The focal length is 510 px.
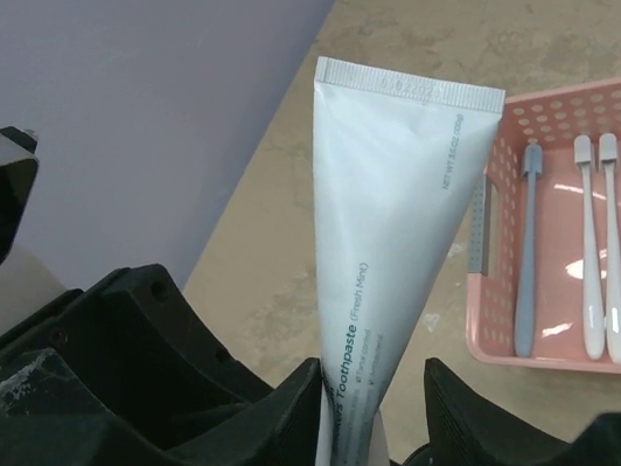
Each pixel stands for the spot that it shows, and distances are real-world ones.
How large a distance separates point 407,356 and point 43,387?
1.230 ft

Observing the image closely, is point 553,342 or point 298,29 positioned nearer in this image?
point 553,342

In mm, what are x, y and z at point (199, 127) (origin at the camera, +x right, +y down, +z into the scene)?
(-134, -129, 650)

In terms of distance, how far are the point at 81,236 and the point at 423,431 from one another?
0.42m

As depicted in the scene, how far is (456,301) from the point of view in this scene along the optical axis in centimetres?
45.0

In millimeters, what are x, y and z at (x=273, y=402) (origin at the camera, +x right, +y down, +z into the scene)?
(-7, 34, 103)

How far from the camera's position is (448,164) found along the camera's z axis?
117 millimetres

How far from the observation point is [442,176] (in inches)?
4.64

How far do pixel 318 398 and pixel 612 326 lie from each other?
32.4 cm

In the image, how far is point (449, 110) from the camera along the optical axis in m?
0.12

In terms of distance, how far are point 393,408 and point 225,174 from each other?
0.39 meters

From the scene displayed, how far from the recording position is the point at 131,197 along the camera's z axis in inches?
24.48

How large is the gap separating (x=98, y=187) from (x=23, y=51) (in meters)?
0.15

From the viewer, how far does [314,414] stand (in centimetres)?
11.8

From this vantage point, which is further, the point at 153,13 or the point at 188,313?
the point at 153,13

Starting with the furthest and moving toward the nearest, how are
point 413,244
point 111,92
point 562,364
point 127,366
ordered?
point 111,92 > point 562,364 > point 127,366 > point 413,244

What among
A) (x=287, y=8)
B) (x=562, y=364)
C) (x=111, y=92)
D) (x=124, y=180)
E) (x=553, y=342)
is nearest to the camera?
(x=562, y=364)

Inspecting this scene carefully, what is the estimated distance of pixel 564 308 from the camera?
0.39 meters

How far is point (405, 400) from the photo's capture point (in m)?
0.45

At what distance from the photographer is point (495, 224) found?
0.40m

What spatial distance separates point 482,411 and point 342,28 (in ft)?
2.12

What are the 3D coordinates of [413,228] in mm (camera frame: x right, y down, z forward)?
(25, -1, 121)

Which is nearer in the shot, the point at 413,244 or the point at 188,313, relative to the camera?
the point at 413,244
